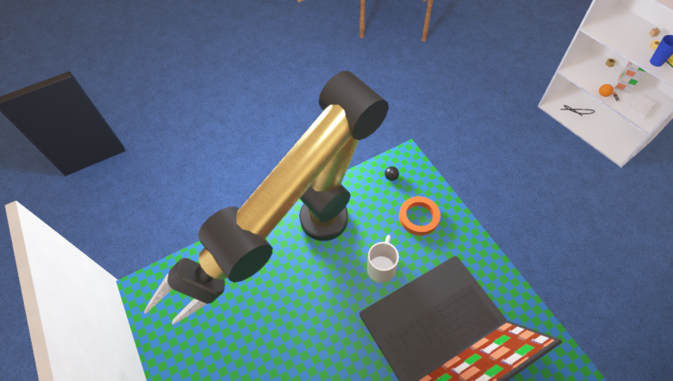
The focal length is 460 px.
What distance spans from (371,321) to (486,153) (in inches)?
59.04

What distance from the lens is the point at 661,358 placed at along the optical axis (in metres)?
1.825

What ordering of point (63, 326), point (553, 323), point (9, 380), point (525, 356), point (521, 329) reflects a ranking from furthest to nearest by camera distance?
point (9, 380) > point (553, 323) > point (521, 329) > point (525, 356) > point (63, 326)

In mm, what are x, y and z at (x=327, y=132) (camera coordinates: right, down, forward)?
(-18, -118, 924)

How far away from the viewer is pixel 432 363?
107.2cm

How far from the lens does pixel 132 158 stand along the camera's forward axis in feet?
7.890

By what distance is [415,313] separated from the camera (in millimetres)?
1134

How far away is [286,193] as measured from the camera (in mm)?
901

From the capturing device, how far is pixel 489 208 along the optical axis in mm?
2192

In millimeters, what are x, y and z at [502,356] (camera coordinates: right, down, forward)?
(355, 355, 977)

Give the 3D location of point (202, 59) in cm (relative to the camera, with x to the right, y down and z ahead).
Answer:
(-81.0, -79.0, 276.6)

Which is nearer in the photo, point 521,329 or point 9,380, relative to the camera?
point 521,329

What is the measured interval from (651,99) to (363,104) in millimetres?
1918

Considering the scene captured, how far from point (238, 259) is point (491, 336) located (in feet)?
2.085

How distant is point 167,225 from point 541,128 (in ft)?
6.505

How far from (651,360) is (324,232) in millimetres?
1524

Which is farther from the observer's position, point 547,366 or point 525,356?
point 547,366

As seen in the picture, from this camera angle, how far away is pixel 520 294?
1162 millimetres

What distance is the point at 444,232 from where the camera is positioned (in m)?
1.257

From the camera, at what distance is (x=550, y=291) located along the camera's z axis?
1976mm

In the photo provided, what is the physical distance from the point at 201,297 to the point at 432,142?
171.3 centimetres

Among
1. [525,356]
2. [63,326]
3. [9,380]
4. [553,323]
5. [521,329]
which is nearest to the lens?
[63,326]
